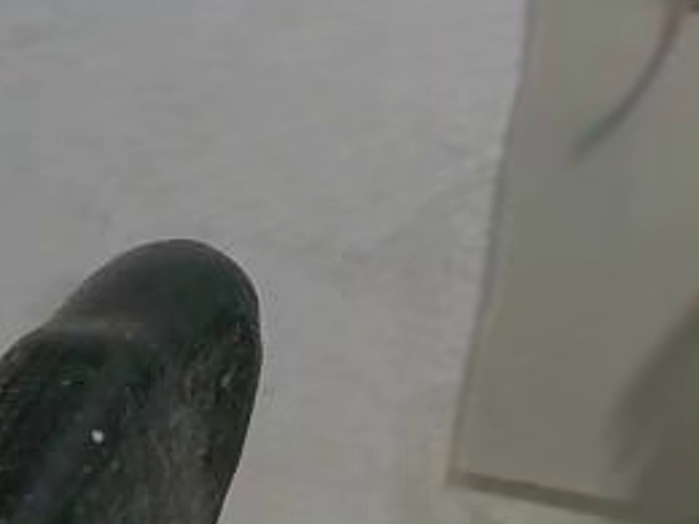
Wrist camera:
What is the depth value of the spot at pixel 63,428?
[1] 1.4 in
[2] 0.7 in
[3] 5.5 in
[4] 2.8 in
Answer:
4
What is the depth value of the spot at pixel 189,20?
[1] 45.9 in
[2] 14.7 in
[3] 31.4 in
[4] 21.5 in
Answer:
2
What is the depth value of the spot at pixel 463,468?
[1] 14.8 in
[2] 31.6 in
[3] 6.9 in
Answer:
1
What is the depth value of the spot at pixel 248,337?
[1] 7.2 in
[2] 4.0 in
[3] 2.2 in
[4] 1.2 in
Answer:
2
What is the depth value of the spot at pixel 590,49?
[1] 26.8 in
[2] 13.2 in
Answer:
2
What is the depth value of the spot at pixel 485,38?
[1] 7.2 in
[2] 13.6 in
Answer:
2
